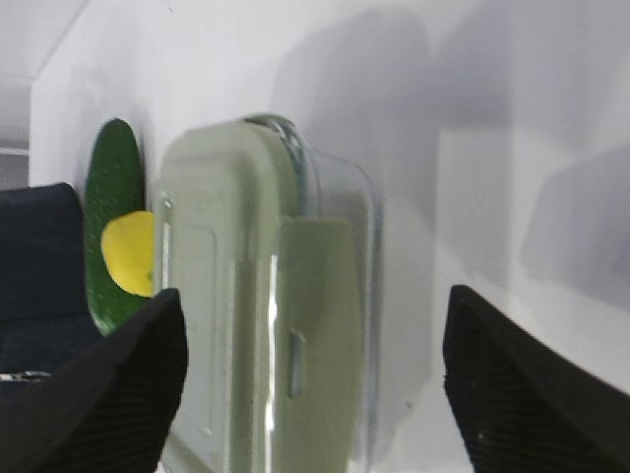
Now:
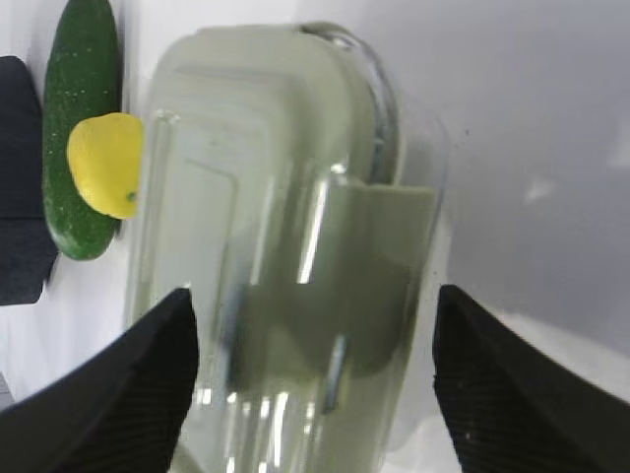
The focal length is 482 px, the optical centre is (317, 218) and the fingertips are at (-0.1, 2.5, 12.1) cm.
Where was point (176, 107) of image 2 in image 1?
[174, 189]
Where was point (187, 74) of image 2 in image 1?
[179, 164]
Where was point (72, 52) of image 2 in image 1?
[103, 170]
